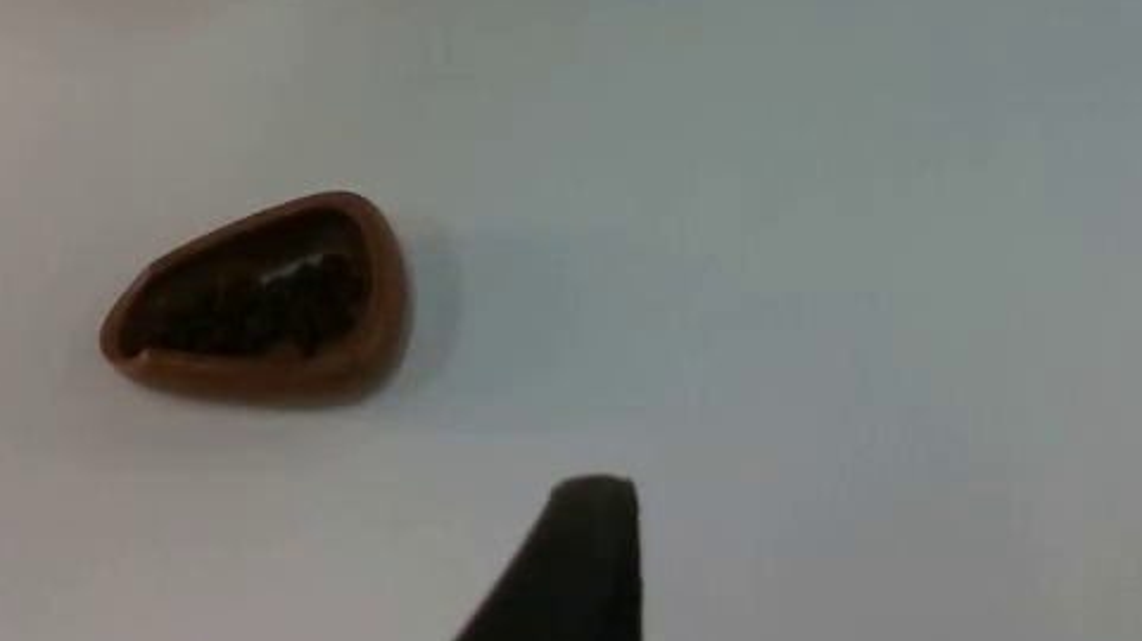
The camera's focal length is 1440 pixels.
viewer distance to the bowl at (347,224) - 48.1 cm
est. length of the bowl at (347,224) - 9.2 cm
